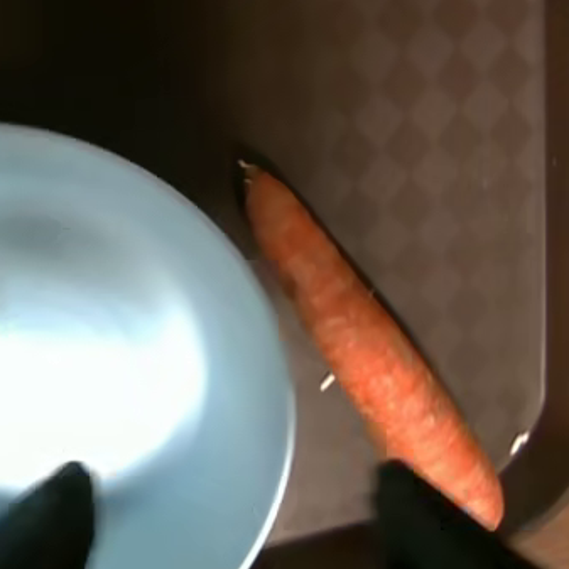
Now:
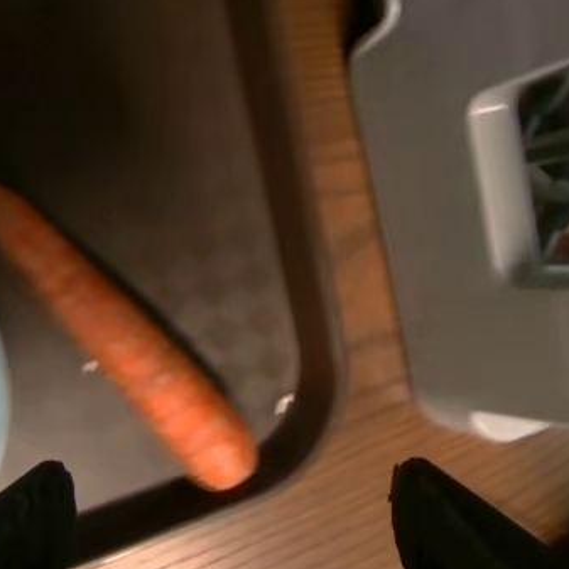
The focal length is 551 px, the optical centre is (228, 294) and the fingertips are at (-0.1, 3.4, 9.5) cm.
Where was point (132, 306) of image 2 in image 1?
[398, 332]
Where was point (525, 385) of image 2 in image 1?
out of view
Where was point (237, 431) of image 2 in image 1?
[491, 484]
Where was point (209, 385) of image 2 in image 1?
[466, 427]
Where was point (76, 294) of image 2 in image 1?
[346, 316]
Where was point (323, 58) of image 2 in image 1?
out of view
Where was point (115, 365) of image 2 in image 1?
[375, 399]
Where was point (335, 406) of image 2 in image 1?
out of view
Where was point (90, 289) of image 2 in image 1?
[360, 311]
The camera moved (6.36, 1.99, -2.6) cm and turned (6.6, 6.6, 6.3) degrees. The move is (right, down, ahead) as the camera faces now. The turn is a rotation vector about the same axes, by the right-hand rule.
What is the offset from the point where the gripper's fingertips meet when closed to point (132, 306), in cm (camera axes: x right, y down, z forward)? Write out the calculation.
In image 1: (398, 332)
Lens distortion: small
With the camera's turn undone = (398, 332) rotated by (-6.6, -6.6, -6.3) degrees = (339, 379)
Parallax in x = 339 - 132 = 207 px
Pixels from centre = 339 - 228 = 111 px
Depth = (focal length * move right - pixels from centre * move ahead) / parallax = (551 * 6.36 - 111 * (-2.6)) / 207 = (3504.36 - (-288.6)) / 207 = 3792.96 / 207 = 18.3 cm
Right of the camera = (x - centre x) * depth / focal length = (132 - 228) * 18.3 / 551 = -3.2 cm
Down from the camera = (y - centre y) * depth / focal length = (306 - 294) * 18.3 / 551 = 0.4 cm
From the fingertips = (right, down, depth) - fingertips = (-3.2, 0.4, 18.3) - (-0.1, 3.4, 9.5) = (-3.1, -3.0, 8.8) cm
Between the fingers? no
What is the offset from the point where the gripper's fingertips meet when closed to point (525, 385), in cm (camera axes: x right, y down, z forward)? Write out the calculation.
In image 1: out of view, so can't triangulate
Estimated depth: about 18.5 cm
Right of the camera = (x - centre x) * depth / focal length = (525 - 228) * 18.5 / 551 = 10.0 cm
Down from the camera = (y - centre y) * depth / focal length = (385 - 294) * 18.5 / 551 = 3.1 cm
From the fingertips = (right, down, depth) - fingertips = (10.0, 3.1, 18.5) - (-0.1, 3.4, 9.5) = (10.1, -0.3, 9.0) cm
Between the fingers? no
